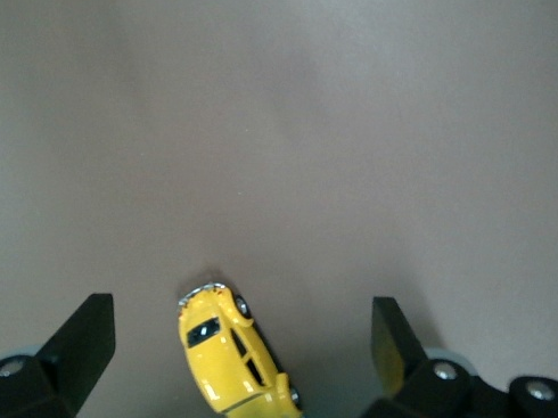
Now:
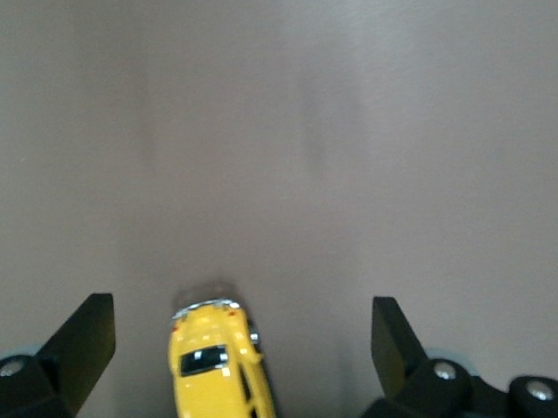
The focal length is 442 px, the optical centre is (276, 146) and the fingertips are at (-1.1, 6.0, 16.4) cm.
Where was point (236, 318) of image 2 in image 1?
[223, 295]
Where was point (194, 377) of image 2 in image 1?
[199, 346]
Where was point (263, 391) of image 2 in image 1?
[257, 346]
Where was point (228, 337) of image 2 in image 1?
[219, 311]
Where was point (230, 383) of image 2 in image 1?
[227, 345]
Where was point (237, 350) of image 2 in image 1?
[229, 319]
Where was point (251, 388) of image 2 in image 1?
[245, 346]
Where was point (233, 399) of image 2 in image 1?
[232, 356]
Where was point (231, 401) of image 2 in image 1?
[232, 358]
